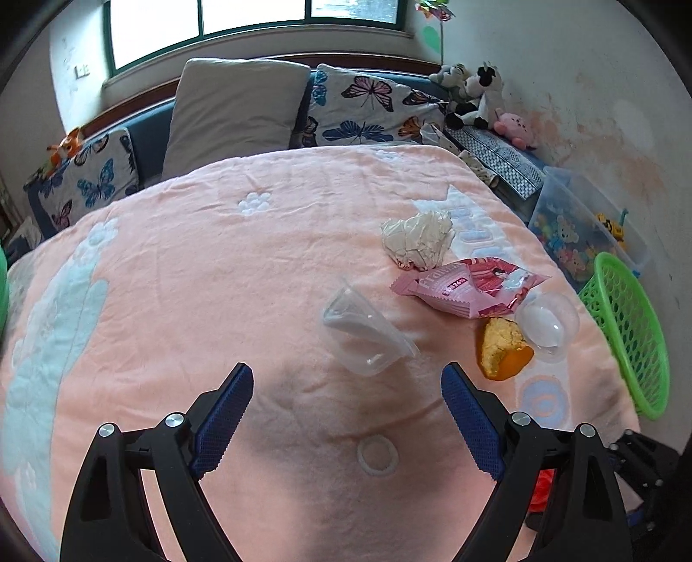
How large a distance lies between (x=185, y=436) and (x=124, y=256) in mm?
279

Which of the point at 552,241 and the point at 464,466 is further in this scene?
the point at 552,241

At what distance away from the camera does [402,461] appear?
13.9 centimetres

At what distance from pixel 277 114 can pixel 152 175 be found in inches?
22.28

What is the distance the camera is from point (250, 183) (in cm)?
30.4

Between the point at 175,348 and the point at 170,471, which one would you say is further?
the point at 175,348

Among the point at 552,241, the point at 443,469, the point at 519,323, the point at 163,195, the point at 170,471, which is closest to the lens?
the point at 170,471

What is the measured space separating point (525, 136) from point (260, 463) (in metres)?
1.261

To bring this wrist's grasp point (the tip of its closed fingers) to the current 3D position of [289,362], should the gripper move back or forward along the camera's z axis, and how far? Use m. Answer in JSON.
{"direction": "forward", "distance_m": 0.044}

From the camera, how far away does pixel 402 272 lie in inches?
8.90

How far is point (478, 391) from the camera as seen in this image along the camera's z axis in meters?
0.087

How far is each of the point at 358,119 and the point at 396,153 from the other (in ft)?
2.090

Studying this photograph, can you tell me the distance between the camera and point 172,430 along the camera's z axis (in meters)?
0.062

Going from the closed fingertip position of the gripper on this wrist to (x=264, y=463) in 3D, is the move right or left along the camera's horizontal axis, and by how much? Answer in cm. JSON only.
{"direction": "left", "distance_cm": 4.9}

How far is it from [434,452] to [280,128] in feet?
3.294

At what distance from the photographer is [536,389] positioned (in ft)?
0.540

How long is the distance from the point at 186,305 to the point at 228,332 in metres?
0.051

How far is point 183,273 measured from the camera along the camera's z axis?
0.711ft

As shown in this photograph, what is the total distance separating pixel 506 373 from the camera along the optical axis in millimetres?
156

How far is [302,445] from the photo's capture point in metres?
0.142

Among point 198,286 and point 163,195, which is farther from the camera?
point 163,195

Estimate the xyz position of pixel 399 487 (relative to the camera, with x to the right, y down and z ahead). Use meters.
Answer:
(0.033, 0.117, 0.128)

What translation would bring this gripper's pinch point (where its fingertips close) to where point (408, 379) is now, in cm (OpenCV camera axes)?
(4.3, 2.3, 4.0)

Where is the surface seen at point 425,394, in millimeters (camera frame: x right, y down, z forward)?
(54, 68, 165)

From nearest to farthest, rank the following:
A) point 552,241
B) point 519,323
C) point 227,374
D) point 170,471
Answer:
point 170,471 → point 227,374 → point 519,323 → point 552,241

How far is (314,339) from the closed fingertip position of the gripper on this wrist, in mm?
59

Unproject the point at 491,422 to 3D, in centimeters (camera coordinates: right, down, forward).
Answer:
(4.8, 4.2, 7.0)
